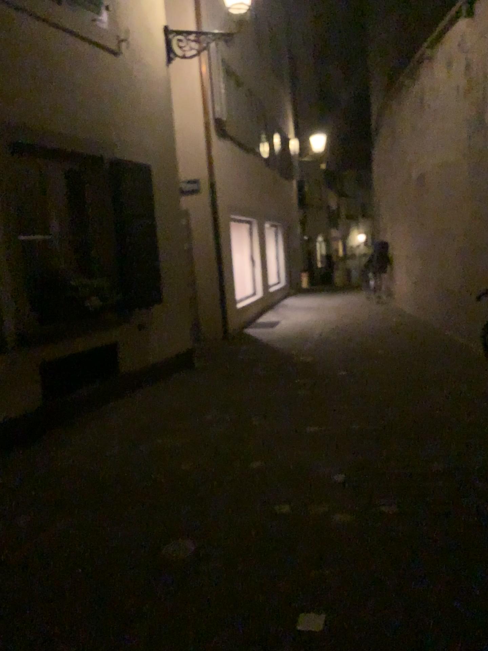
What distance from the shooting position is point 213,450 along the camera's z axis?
13.7ft

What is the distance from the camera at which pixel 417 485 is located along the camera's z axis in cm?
328

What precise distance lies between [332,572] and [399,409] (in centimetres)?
238

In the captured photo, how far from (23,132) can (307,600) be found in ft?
13.6

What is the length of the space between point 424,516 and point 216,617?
49.5 inches

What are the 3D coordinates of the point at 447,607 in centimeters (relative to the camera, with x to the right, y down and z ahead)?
(83, 118, 224)

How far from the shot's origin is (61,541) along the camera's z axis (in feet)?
9.64

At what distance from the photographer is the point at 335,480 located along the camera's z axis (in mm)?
3473

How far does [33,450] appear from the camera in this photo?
4.23 metres

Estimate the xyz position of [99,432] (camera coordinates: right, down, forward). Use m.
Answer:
(-1.20, 0.95, 4.57)

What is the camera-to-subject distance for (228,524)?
3.07m

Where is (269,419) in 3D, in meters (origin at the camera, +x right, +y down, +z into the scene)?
(0.23, 0.88, 4.79)

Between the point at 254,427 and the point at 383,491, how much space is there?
5.12 ft

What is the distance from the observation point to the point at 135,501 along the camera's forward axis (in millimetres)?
3385

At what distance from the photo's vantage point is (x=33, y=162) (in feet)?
15.4

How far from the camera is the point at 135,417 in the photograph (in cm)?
494
